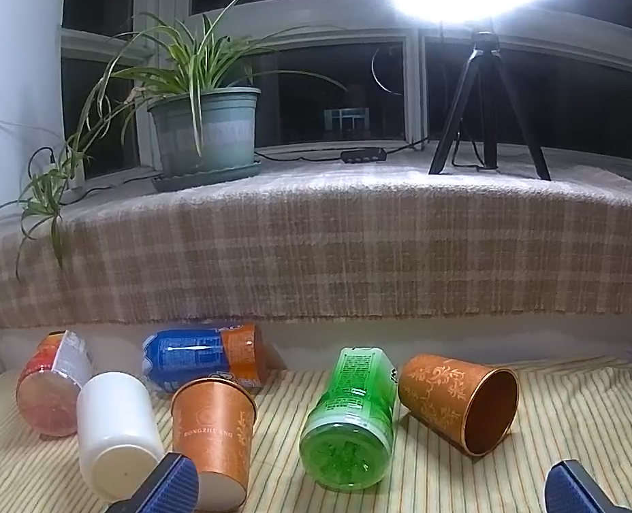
point (291,35) depth from viewpoint = 105cm.
camera range to point (327,3) = 99cm.
farther from camera (point (50,186) vs point (590,205)) = Point (50,186).
